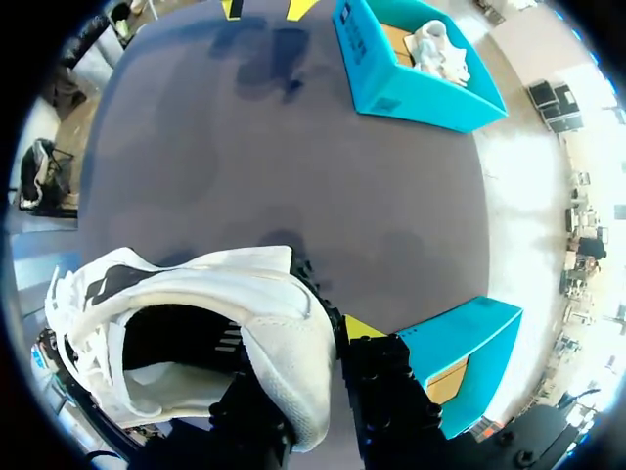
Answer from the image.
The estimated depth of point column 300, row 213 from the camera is 30 centimeters.
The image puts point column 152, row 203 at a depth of 25 centimeters.
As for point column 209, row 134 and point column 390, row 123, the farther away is point column 390, row 123.
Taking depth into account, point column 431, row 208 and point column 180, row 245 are 44 centimeters apart.
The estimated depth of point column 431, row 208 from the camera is 35 centimeters.
